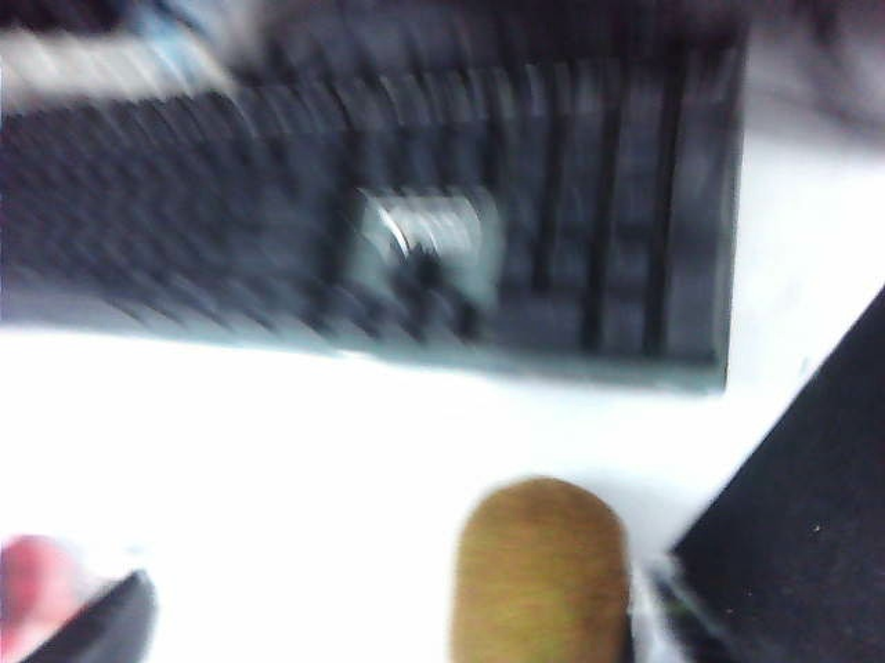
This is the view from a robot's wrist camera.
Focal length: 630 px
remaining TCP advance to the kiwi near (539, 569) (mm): 52
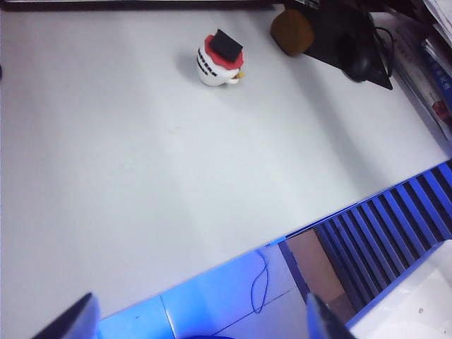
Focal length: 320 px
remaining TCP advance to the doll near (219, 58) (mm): 317
